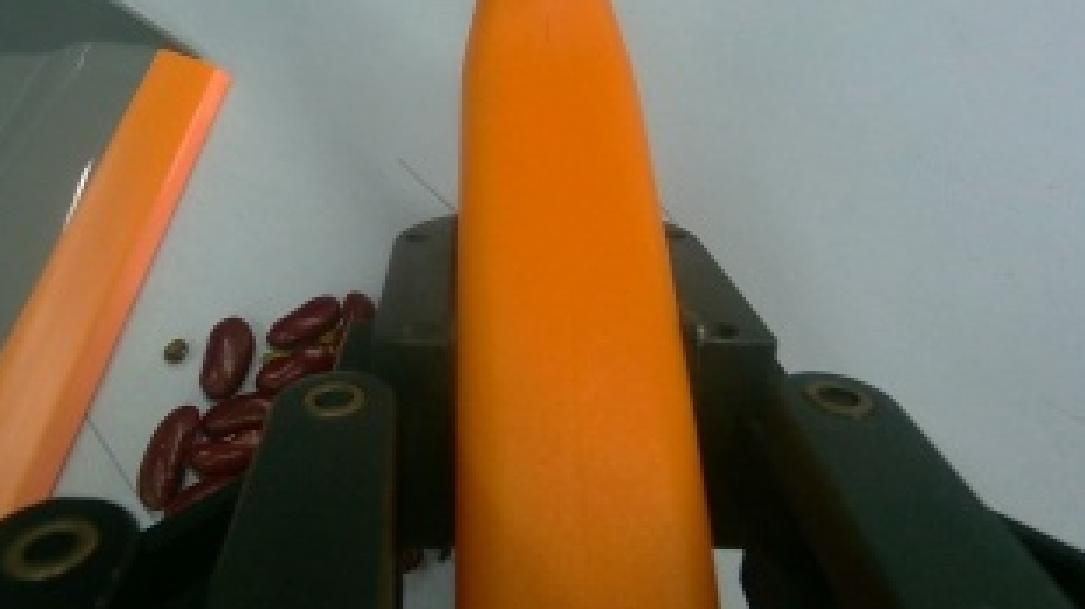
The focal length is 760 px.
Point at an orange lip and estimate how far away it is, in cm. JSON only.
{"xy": [64, 358], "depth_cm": 14.1}
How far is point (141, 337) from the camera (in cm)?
14.7
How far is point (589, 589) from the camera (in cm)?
6.3
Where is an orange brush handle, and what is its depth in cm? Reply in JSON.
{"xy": [572, 344], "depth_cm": 7.6}
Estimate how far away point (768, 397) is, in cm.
7.5
